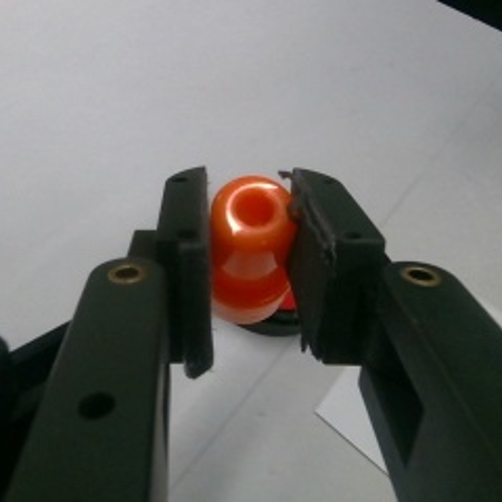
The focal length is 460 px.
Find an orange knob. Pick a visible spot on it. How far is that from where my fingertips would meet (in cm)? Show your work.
Where the fingertips would meet: at (237, 231), depth ≈ 10.8 cm
Orange knob: at (252, 224), depth ≈ 10.5 cm
Forward = object depth - fingertip depth = 10.5 - 10.8 = -0.3 cm
Right of the fingertips ≈ 0.3 cm
Down from the fingertips ≈ -0.1 cm
Total distance = √(forward² + right² + down²) = √((-0.3)² + 0.3² + (-0.1)²) = 0.4 cm
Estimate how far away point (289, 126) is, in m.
0.281
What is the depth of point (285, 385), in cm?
17.9
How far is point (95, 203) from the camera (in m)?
0.216
